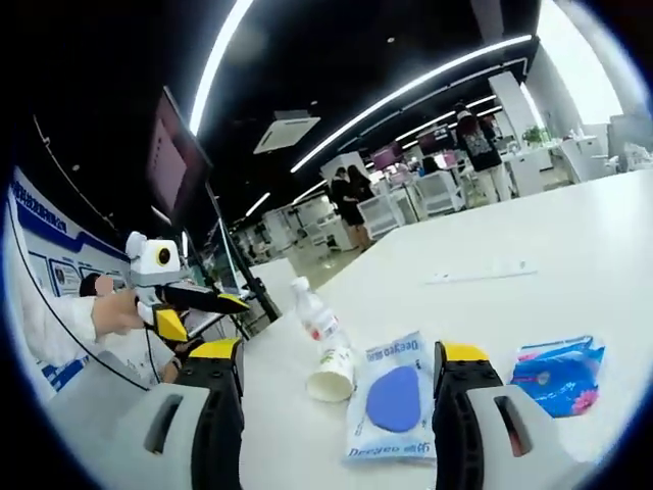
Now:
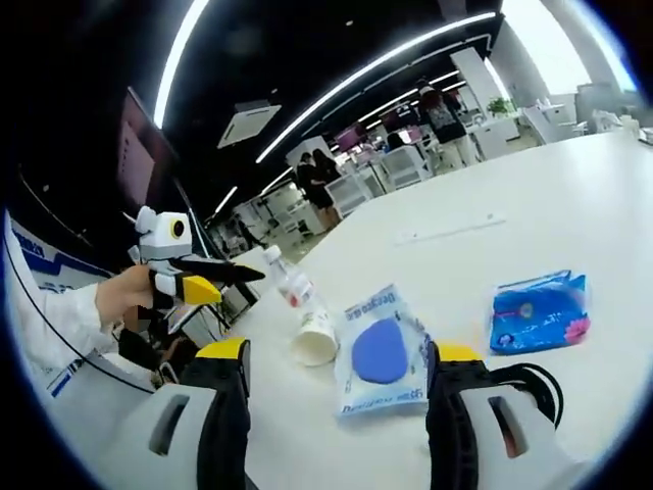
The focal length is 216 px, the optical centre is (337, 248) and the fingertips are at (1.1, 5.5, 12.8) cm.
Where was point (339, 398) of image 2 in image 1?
[348, 440]
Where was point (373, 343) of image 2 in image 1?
[391, 389]
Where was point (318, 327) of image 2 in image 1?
[338, 367]
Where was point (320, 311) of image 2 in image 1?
[342, 350]
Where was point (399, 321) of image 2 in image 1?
[419, 369]
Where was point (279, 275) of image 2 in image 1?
[303, 307]
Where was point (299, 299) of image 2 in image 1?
[321, 334]
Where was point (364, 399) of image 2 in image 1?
[373, 445]
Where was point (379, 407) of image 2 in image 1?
[385, 456]
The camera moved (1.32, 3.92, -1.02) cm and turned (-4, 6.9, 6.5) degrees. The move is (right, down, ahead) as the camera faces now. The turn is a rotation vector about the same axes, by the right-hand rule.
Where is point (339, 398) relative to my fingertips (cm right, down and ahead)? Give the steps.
Same point in image 1: (348, 440)
Lens distortion: too large to triangulate
Estimated depth: about 22.2 cm
Right of the camera: about 0.3 cm
Down from the camera: about 18.6 cm
Offset = (right, down, depth) - fingertips = (0.3, 18.6, 22.2) - (1.1, 5.5, 12.8) = (-0.8, 13.1, 9.4) cm
If I closed now, would that point be between the fingertips? no
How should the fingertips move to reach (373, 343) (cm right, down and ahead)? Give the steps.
Same point in image 1: (391, 389)
Lens distortion: too large to triangulate
Estimated depth: about 27.7 cm
Right of the camera: about 5.1 cm
Down from the camera: about 13.1 cm
Offset = (right, down, depth) - fingertips = (5.1, 13.1, 27.7) - (1.1, 5.5, 12.8) = (4.0, 7.6, 14.9) cm
If I closed now, would that point be between the fingertips? no
